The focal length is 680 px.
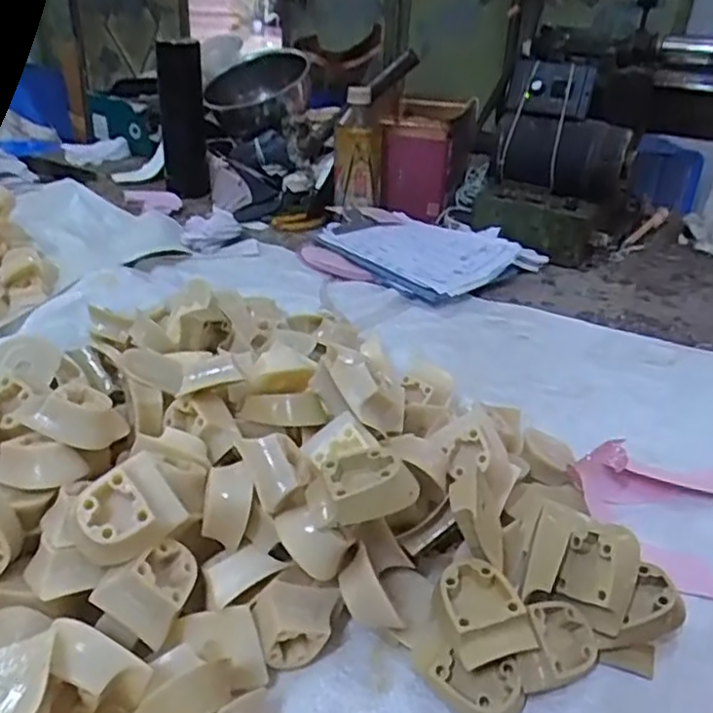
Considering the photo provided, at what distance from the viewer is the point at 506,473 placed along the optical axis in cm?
42.8

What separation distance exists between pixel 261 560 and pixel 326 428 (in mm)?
85

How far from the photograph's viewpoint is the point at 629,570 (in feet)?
1.184

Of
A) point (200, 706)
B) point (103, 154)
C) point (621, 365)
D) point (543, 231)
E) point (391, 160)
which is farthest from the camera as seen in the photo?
point (103, 154)

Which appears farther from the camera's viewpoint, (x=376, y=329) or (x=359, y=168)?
(x=359, y=168)

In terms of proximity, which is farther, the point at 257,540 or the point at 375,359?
the point at 375,359

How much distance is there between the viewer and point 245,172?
101.0 centimetres

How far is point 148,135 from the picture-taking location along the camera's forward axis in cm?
117.7

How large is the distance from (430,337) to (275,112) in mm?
567

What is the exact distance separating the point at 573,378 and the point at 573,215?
0.274 meters

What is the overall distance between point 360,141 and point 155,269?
12.27 inches

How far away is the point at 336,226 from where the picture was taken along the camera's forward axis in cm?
85.4

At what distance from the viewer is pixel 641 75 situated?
73.9cm

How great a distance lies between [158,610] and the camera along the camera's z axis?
323 mm

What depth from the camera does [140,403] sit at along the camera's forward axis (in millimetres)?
409

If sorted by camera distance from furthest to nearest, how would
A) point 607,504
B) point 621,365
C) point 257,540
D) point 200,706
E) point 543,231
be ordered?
point 543,231, point 621,365, point 607,504, point 257,540, point 200,706

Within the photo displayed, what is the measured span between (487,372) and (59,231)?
575mm

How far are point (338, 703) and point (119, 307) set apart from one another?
422 mm

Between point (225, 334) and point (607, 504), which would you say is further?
point (225, 334)

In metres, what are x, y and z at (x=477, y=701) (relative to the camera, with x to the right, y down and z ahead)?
(0.058, 0.166, 0.328)

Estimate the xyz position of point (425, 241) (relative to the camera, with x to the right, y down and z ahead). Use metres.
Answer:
(0.082, -0.139, 0.819)

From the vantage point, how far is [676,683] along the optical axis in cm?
35.5

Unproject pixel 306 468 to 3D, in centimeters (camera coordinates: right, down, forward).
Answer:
(-2.7, 6.0, 36.8)
